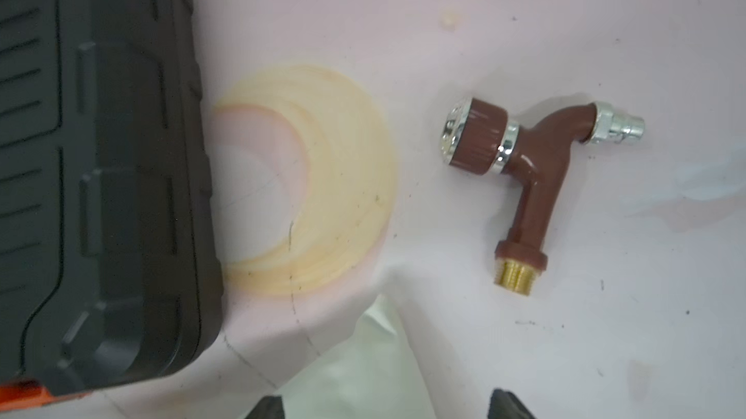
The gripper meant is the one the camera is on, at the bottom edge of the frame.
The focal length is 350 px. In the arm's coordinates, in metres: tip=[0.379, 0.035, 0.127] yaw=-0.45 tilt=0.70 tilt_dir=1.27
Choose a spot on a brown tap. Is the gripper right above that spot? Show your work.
Brown tap: at (486, 143)
Spot straight below the gripper: (408, 354)
Offset right in the image ~ 0.044 m
Offset up in the image ~ 0.106 m
Image right, in the arm's axes = (cos(yaw), sin(yaw)) = (cos(-0.45), sin(-0.45)) = (0.900, -0.435)
Image up, in the arm's axes = (-sin(yaw), cos(yaw)) = (0.435, 0.900)
Move = offset right * image right + offset up * image up = 0.044 * (0.900, -0.435) + 0.106 * (0.435, 0.900) = (0.086, 0.076) m
Target = tip + move = (0.379, 0.035) + (0.086, 0.076) = (0.465, 0.111) m
Distance to move = sqrt(0.086**2 + 0.076**2) = 0.115 m
Lined up (within 0.02 m)? 0.115 >= 0.02, so no
